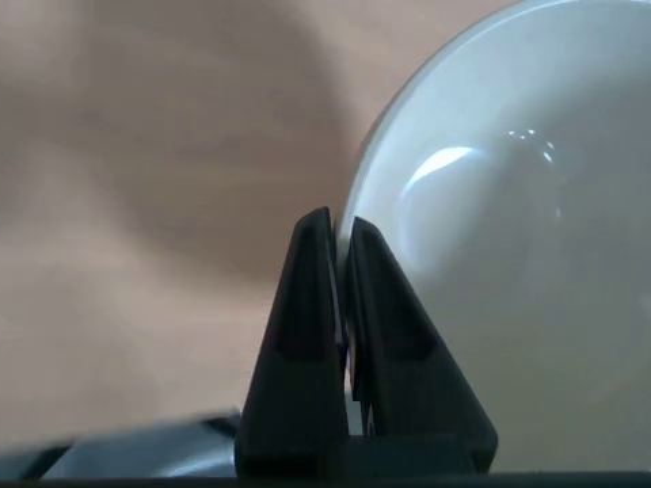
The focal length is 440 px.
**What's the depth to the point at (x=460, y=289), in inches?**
I'd say 6.6 inches.

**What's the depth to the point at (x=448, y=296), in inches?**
I'd say 6.5 inches.

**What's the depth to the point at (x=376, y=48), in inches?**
I'd say 8.7 inches.

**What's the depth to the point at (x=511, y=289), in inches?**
I'd say 6.7 inches.

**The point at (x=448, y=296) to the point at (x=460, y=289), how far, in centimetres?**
The distance is about 0.6 centimetres.

